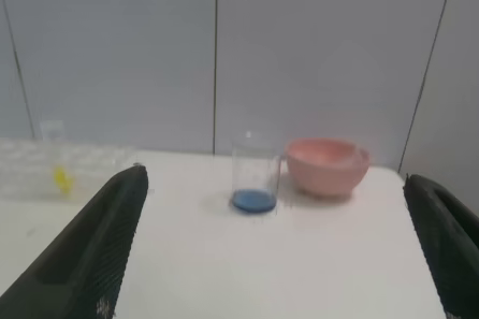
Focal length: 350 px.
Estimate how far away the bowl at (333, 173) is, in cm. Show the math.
Real span ≈ 12.6 cm
Edge pixels: (288, 167), (367, 167)
Span in pixels = 367 - 288 = 79 px
Depth = focal length · real span / span in pixels = 350 · 12.6 / 79 = 55.8 cm
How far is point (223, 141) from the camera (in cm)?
75.0
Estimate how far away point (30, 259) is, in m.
0.419
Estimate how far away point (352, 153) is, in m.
0.638
